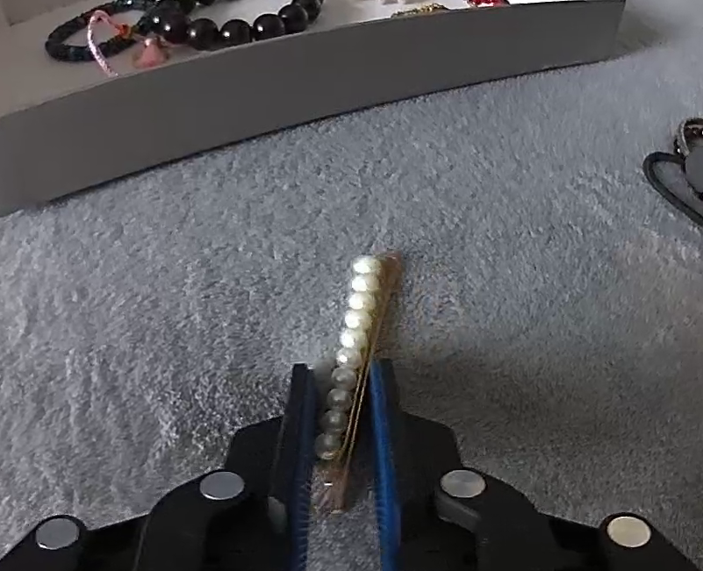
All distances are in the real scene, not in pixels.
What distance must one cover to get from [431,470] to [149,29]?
235 mm

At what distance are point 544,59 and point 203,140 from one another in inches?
6.18

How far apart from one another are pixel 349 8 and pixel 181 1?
8.8cm

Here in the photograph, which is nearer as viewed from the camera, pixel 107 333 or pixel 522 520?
pixel 522 520

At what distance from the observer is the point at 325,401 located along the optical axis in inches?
4.81

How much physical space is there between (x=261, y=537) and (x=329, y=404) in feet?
0.17

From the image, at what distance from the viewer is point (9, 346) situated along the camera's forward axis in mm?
124

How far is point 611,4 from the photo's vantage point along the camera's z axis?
21.3cm

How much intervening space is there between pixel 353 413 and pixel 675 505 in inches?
3.23

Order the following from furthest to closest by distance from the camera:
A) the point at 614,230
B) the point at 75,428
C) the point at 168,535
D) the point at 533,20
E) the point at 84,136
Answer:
the point at 533,20 → the point at 614,230 → the point at 84,136 → the point at 75,428 → the point at 168,535

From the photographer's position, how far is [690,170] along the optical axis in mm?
181

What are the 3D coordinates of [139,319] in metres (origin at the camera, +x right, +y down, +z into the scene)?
(-0.055, 0.009, 0.133)

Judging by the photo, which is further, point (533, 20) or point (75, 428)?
point (533, 20)

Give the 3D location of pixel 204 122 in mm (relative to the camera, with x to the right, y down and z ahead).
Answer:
(-47, -52, 163)

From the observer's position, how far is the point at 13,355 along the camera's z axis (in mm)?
122

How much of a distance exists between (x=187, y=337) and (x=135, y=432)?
0.03m

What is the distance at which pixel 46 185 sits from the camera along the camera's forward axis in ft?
0.49

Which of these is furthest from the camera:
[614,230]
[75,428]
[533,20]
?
[533,20]

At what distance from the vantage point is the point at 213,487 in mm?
77

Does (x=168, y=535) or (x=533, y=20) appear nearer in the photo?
(x=168, y=535)

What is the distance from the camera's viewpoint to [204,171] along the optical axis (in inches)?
6.67

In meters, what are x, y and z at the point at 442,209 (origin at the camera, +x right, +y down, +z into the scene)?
(0.028, -0.023, 0.164)

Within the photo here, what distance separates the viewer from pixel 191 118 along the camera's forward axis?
0.16m
